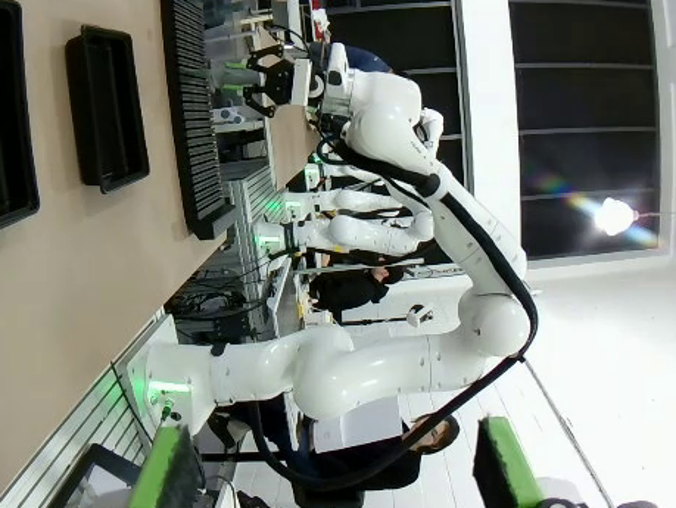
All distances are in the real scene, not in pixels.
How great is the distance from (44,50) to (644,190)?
254.96 inches

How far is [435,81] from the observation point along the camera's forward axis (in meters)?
5.53

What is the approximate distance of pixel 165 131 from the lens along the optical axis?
2.680 ft

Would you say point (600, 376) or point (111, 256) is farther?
point (600, 376)

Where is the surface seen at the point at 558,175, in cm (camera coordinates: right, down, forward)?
(249.1, -88.8, 561.4)

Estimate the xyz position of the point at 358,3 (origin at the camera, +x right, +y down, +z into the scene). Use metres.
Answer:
(0.223, -2.703, 5.312)

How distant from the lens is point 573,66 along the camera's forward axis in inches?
206.78

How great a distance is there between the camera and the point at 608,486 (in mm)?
2797

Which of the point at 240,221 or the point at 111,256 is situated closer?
the point at 111,256

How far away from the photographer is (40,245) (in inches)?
17.80

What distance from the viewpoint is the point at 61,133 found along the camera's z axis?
19.68 inches

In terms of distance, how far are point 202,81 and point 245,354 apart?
52.4 cm

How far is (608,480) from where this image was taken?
2848mm

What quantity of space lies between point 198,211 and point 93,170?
0.36 meters

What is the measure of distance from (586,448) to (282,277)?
2490 millimetres

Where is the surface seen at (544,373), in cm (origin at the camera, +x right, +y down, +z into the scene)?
(170.1, 97.8, 408.8)

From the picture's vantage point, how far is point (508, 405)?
12.549 feet

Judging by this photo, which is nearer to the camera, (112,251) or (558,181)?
(112,251)

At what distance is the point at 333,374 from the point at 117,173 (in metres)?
0.51

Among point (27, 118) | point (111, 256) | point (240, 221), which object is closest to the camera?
point (27, 118)

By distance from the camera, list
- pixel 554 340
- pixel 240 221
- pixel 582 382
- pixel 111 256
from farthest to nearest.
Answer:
pixel 554 340 → pixel 582 382 → pixel 240 221 → pixel 111 256

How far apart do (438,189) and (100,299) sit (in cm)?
57.7

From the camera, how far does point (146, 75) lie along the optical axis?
0.74 m
